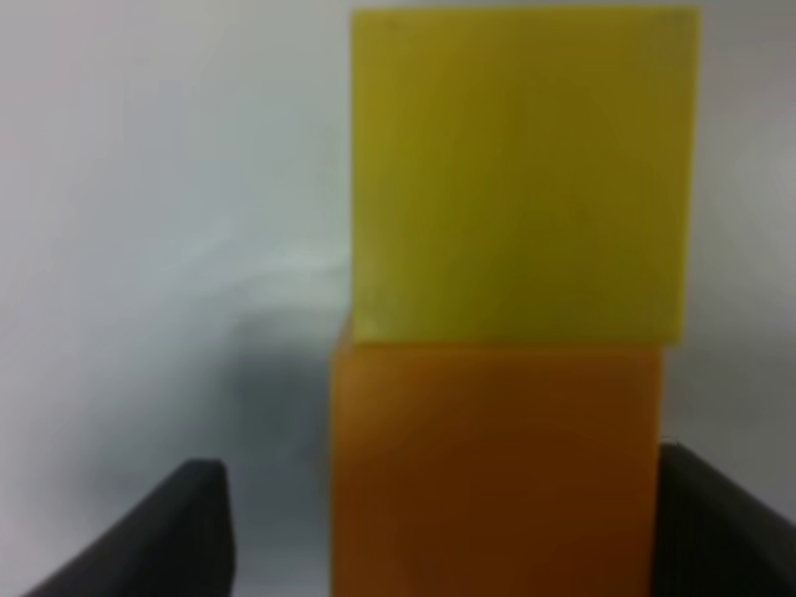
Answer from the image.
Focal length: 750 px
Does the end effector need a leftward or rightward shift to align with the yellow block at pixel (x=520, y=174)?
right
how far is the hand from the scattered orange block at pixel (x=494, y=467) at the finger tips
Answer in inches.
approximately 0.8 inches
